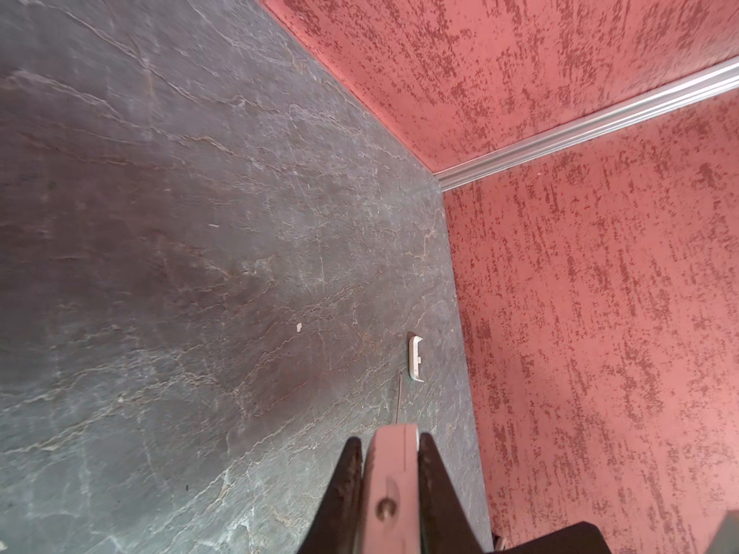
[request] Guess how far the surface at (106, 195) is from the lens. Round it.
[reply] 7 inches
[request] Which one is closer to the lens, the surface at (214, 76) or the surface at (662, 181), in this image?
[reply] The surface at (214, 76)
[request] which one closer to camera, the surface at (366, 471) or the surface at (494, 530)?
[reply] The surface at (366, 471)
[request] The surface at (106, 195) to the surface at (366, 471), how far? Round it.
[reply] 7 inches
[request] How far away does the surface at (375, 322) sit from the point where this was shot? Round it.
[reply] 14 inches
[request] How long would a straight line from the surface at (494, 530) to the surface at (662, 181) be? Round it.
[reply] 28 inches
